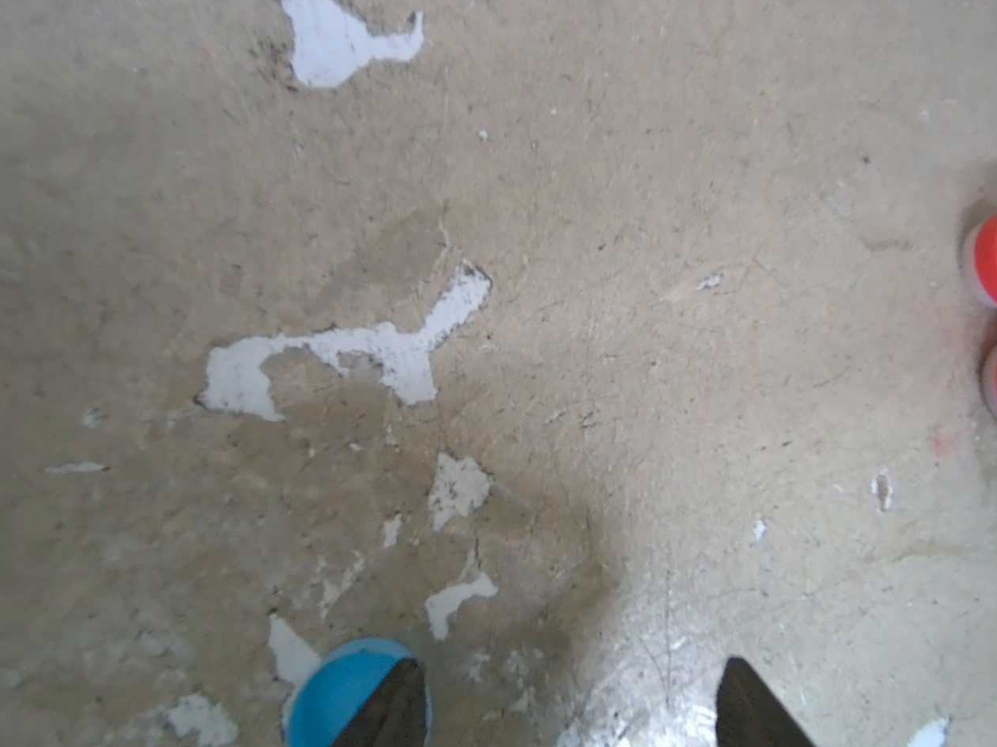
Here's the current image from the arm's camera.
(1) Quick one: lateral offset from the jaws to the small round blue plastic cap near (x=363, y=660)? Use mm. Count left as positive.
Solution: 42
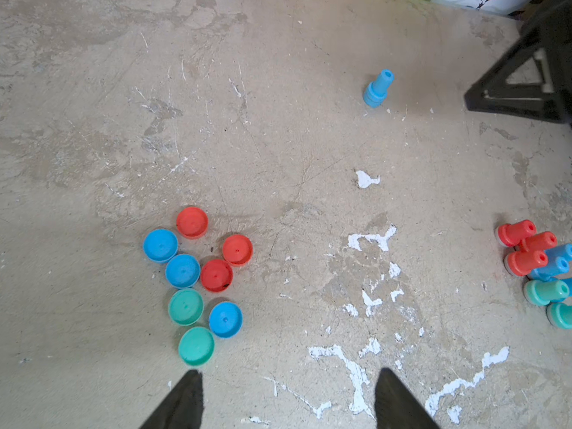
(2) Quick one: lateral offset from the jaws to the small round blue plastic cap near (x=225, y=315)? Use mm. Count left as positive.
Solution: 53
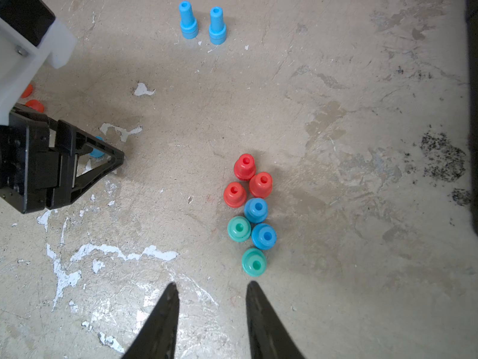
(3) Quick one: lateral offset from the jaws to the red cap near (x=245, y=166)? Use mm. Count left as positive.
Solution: -35
